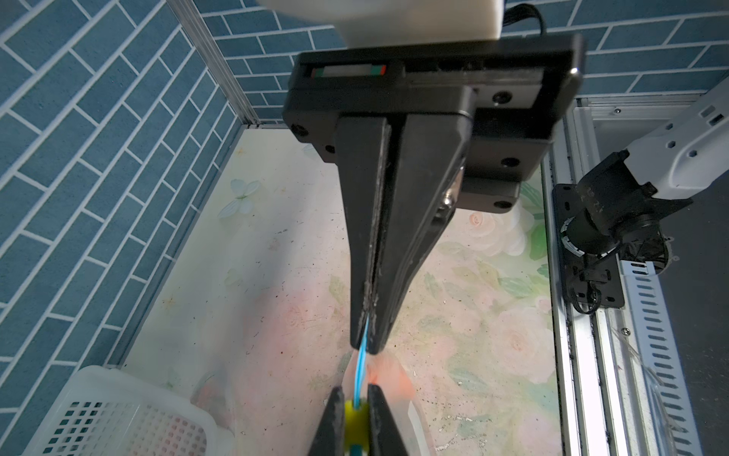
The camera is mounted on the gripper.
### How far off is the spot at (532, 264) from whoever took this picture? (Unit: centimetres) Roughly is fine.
From the lens, the spot at (532, 264) is about 41cm away.

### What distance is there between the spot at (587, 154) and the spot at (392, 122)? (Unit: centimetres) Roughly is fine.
The segment joining the spot at (587, 154) and the spot at (392, 122) has a length of 58cm.

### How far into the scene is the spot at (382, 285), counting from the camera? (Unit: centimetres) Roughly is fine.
The estimated depth of the spot at (382, 285) from the camera is 9cm.

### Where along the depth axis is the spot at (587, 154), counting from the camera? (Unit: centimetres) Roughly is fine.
The camera is separated from the spot at (587, 154) by 47cm.

